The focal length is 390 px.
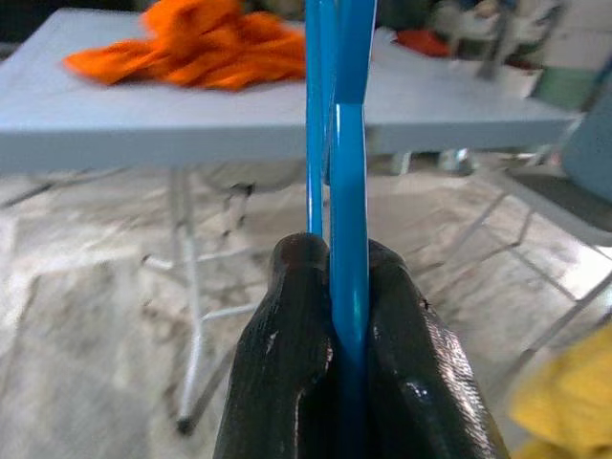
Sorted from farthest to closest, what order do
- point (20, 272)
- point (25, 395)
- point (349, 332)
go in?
1. point (20, 272)
2. point (25, 395)
3. point (349, 332)

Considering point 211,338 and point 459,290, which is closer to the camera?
point 211,338

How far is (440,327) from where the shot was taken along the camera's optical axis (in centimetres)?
6.2

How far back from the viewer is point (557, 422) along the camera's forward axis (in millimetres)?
301

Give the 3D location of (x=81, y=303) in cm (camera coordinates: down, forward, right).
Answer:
(21.1, 106.6, -62.6)

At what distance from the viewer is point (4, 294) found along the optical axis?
1.068 m

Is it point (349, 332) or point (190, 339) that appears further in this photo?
point (190, 339)

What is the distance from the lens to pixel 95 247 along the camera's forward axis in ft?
4.114

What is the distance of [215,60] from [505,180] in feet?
3.194

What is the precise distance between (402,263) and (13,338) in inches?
46.98

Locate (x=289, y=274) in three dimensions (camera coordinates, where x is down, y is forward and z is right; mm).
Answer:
(9, 73, -4)

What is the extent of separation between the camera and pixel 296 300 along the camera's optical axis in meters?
0.066

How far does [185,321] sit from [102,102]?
77.6 cm

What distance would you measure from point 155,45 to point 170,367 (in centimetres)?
75.7

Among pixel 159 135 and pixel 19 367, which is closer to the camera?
pixel 159 135

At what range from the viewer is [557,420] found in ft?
0.987

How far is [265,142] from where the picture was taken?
0.404 meters

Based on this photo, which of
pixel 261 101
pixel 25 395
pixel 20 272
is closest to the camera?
pixel 261 101

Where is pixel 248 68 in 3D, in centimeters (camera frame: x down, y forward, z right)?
(-19.7, 48.1, -7.5)

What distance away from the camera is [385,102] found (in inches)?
20.02

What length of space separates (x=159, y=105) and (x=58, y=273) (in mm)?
988

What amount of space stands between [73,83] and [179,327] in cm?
74.9

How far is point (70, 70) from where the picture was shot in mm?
469
